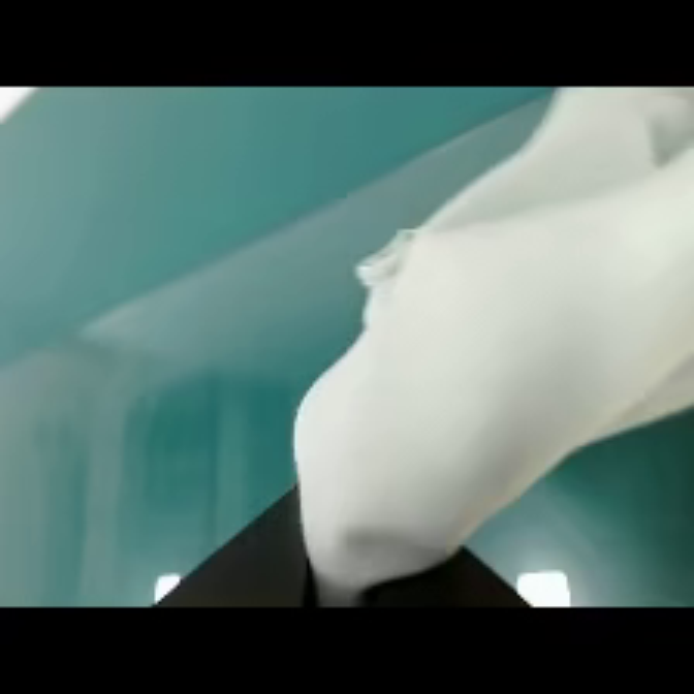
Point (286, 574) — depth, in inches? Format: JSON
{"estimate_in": 4.7}
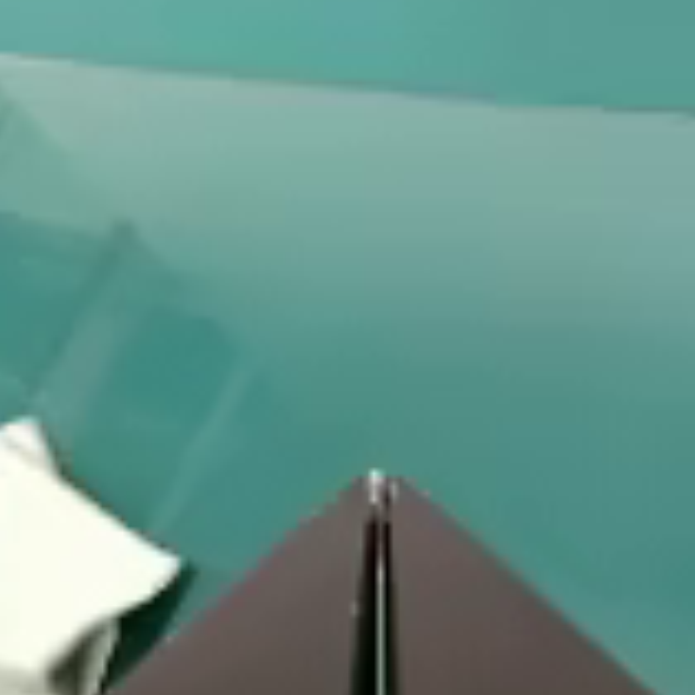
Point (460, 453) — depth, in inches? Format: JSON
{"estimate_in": 27.6}
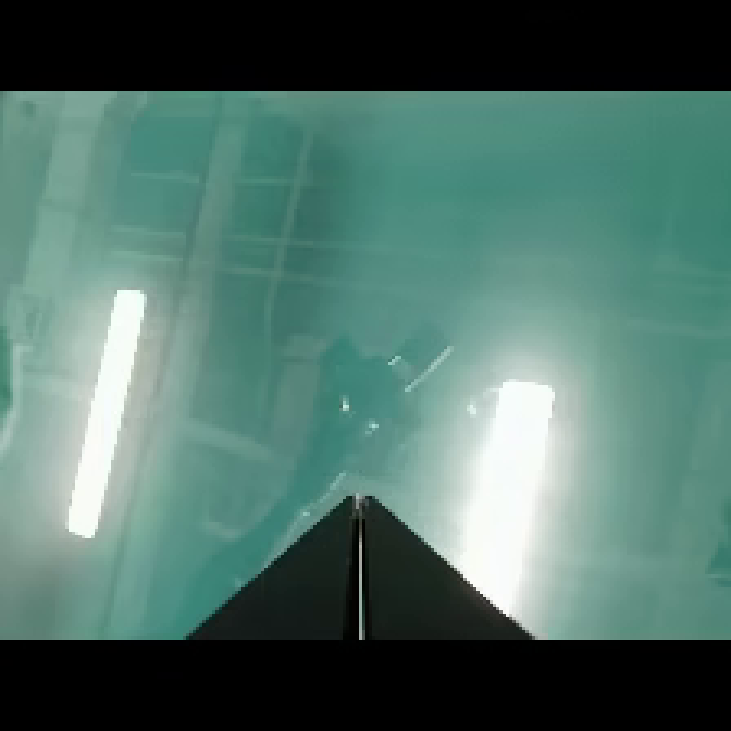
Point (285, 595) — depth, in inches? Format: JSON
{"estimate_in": 4.6}
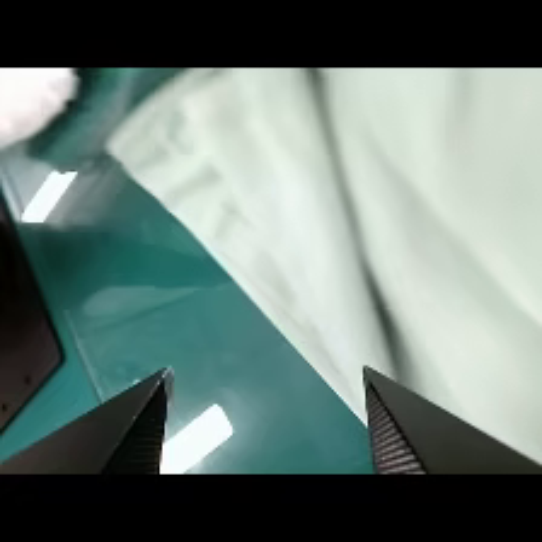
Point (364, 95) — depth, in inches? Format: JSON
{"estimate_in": 12.1}
